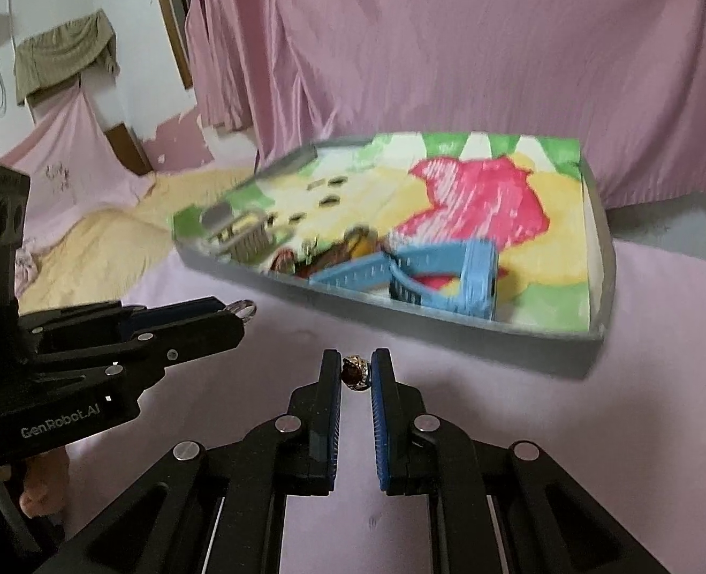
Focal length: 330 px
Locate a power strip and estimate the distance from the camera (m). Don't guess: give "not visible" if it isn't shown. not visible
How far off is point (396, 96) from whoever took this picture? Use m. Roughly 0.818 metres.
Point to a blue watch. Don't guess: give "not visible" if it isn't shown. (434, 271)
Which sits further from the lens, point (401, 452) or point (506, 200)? Point (506, 200).
